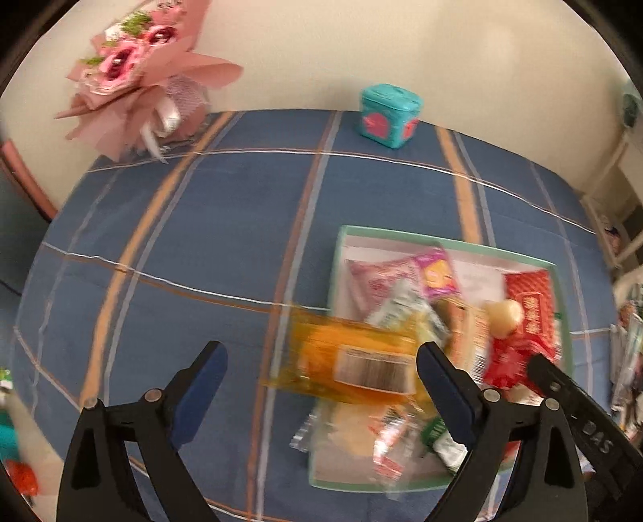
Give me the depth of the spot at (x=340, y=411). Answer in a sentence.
From the lens, the spot at (x=340, y=411) is about 14.7 cm away.

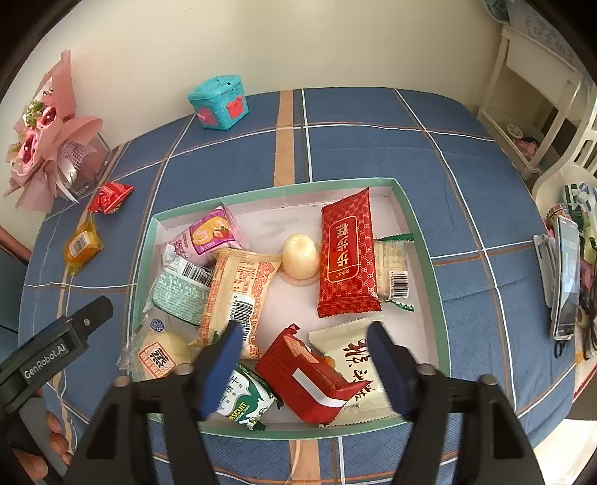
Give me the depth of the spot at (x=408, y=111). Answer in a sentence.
From the lens, the spot at (x=408, y=111) is about 32.1 cm away.

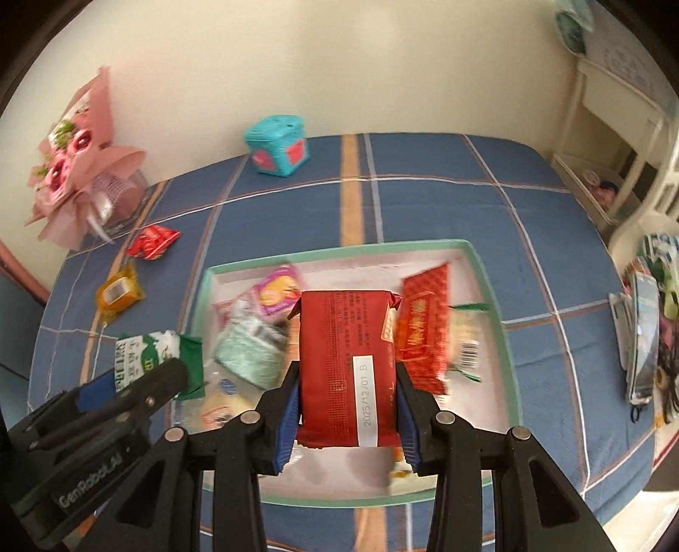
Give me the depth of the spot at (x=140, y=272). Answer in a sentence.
From the lens, the spot at (x=140, y=272) is about 32.4 cm away.

